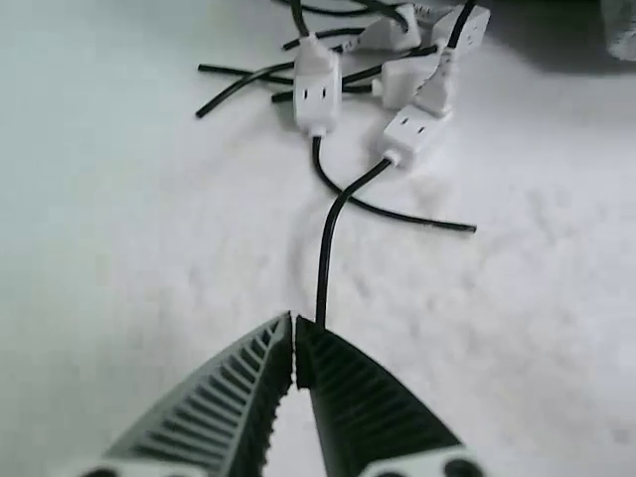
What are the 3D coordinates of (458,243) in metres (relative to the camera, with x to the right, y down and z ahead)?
(0.079, 0.002, 0.255)

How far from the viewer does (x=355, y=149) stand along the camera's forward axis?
0.297 metres

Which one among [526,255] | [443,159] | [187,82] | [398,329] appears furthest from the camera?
[187,82]

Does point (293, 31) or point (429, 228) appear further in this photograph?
point (293, 31)

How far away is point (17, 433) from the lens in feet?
0.647

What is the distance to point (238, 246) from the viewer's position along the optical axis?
0.253m

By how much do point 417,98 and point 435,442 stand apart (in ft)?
0.822

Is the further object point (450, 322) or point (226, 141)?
point (226, 141)

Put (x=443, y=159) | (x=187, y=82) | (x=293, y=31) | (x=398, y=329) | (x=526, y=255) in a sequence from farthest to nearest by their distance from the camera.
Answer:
(x=293, y=31) → (x=187, y=82) → (x=443, y=159) → (x=526, y=255) → (x=398, y=329)

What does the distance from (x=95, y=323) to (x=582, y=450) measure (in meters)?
0.234

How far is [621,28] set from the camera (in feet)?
0.967

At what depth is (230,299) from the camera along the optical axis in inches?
9.23

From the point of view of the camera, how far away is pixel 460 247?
9.96 inches

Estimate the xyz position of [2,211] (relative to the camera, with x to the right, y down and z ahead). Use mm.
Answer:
(-189, -17, 268)

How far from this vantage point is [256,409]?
96 millimetres

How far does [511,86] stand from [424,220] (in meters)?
0.151

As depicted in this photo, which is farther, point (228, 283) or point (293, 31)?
point (293, 31)

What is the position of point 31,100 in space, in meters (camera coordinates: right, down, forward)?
(-0.209, -0.101, 0.326)

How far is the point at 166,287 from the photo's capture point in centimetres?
23.8

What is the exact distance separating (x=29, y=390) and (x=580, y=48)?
442 mm

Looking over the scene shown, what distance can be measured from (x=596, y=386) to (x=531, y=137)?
0.167 metres

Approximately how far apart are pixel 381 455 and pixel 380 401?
0.046ft

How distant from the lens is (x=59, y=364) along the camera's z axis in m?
0.215
